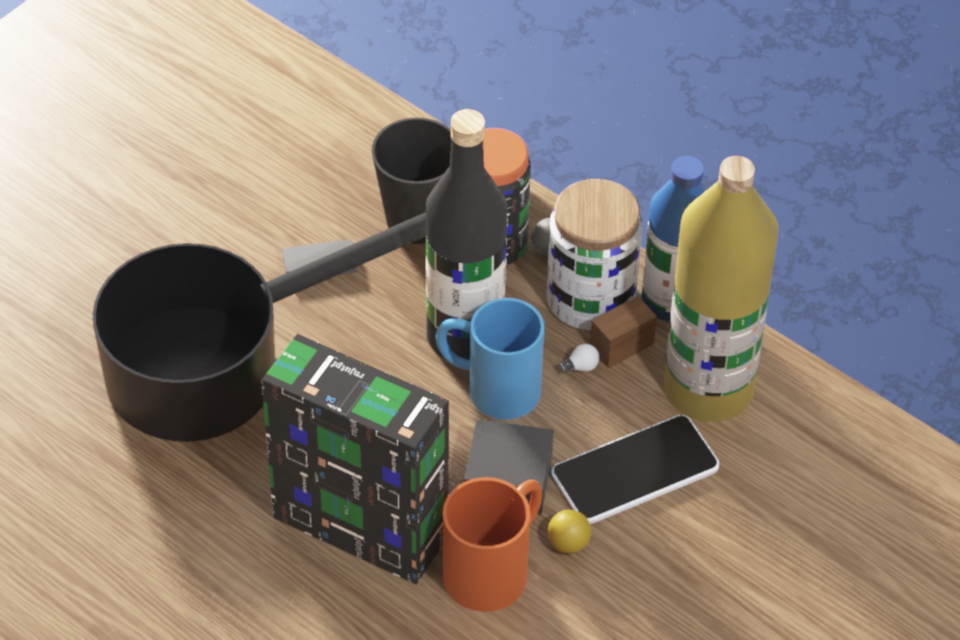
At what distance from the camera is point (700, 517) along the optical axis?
8.053ft

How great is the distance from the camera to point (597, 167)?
11.729 feet

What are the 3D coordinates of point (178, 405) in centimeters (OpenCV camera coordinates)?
(-28.1, 8.0, 245.6)

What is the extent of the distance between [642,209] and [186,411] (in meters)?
1.196

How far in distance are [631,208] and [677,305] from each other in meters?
0.130

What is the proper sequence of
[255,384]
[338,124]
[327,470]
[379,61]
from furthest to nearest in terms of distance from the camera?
[379,61]
[338,124]
[255,384]
[327,470]

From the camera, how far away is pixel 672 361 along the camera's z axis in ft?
8.187

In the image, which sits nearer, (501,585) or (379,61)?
(501,585)

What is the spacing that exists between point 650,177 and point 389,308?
102.4cm

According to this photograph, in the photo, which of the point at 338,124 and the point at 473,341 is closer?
the point at 473,341

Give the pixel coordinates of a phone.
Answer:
[635, 468]

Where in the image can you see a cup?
[410,165]

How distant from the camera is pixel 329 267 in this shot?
98.67 inches

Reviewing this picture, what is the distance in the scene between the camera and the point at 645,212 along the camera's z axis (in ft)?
11.564

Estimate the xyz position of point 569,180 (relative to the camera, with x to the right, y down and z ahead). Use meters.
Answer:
(0.121, -0.188, 3.559)

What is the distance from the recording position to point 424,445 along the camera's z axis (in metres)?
2.261

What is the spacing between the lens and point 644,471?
8.127 ft

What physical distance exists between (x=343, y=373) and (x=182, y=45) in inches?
26.58

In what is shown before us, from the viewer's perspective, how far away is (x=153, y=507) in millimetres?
2454
